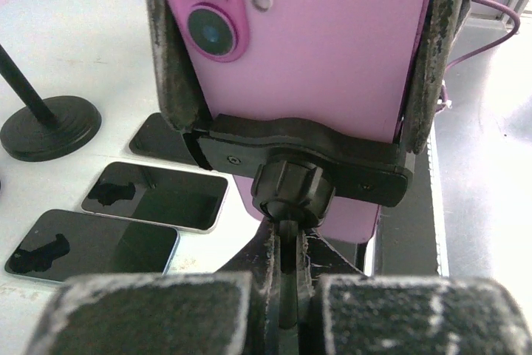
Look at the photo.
If I push the stand at (53, 126) from its left side, will it move toward the centre or away from the centre of the photo?
Toward the centre
Suppose you stand behind the camera facing the same way. Which shoulder, left or right, is the stand at (53, 126) closer to?
Left
